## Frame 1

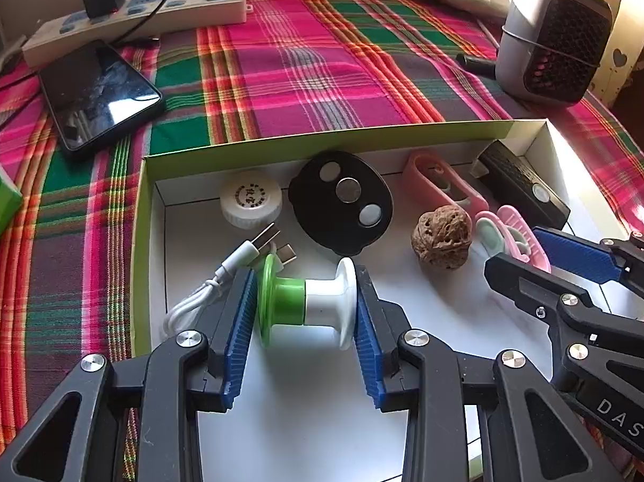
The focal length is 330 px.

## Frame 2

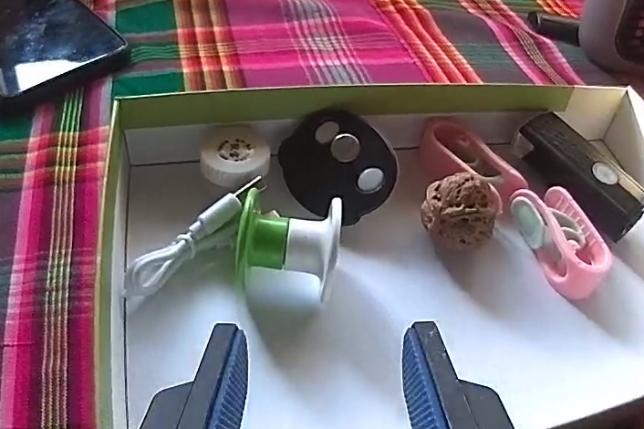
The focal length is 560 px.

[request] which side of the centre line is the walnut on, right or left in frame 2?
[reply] Right.
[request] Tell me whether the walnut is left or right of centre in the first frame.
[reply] Right.
